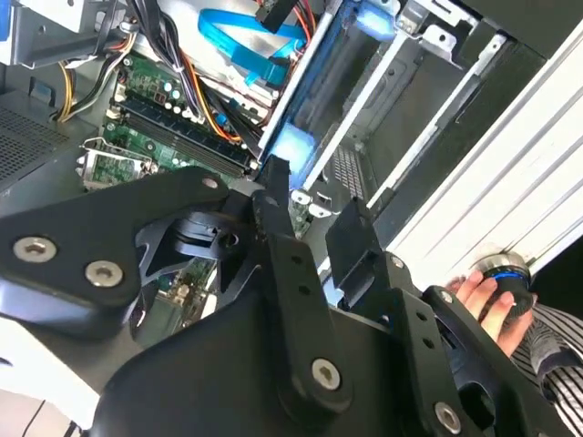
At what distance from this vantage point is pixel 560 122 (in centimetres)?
35.7

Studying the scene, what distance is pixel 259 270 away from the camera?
0.311 feet

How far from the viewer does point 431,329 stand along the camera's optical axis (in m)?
0.09

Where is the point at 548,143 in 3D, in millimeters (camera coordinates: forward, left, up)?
(369, -268, 75)

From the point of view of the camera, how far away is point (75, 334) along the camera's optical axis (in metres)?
0.07

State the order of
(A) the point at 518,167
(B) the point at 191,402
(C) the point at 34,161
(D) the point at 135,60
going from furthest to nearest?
(A) the point at 518,167 → (D) the point at 135,60 → (C) the point at 34,161 → (B) the point at 191,402

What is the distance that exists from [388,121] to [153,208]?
0.30 meters

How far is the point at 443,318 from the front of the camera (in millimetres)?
113

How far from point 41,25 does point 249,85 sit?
0.462ft

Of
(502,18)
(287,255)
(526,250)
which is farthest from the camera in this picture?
(526,250)

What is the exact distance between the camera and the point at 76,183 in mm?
392

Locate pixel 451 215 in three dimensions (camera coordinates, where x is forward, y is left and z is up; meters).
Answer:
(0.423, -0.190, 0.001)

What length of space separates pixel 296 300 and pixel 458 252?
0.43 meters

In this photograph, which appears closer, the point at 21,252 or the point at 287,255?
the point at 21,252

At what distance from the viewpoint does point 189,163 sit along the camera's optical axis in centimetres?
38.9

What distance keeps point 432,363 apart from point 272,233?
5.0cm

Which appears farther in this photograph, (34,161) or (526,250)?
(526,250)

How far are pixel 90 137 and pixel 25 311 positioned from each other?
0.36m

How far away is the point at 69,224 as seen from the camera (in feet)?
0.24

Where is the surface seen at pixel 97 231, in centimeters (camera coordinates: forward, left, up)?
(7.6, 4.1, -0.3)

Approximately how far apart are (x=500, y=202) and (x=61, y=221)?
0.44m

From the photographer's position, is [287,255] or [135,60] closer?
[287,255]

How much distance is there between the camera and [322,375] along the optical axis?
0.07 m
